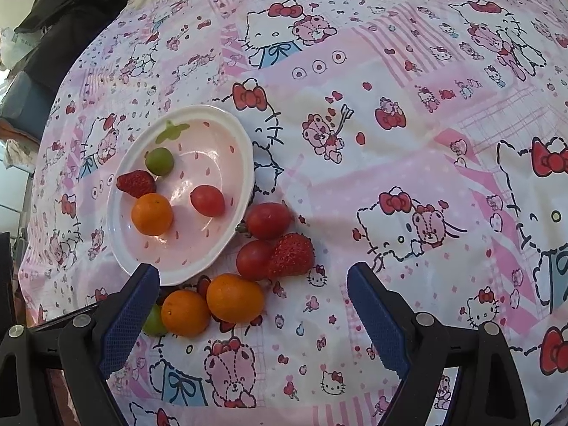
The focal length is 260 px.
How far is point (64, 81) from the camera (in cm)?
45.1
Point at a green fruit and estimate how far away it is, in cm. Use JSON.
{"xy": [160, 160], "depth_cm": 28.8}
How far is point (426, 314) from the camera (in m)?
0.068
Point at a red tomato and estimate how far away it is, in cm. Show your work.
Pixel: (207, 201)
Edge pixels: (190, 201), (224, 201)
Size in pixels = 224 - 190 = 34 px
Real size ≈ 3.2 cm
Distance = focal length · real size / size in pixels = 260 · 3.2 / 34 = 24.5 cm
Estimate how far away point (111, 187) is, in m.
0.302
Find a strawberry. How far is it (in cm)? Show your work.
Pixel: (293, 256)
Edge pixels: (270, 257), (314, 251)
Size in pixels = √((314 - 270)² + (257 - 251)²) = 44 px
Real size ≈ 3.1 cm
Distance = focal length · real size / size in pixels = 260 · 3.1 / 44 = 18.3 cm
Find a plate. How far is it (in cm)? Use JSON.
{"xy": [210, 145], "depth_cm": 28.2}
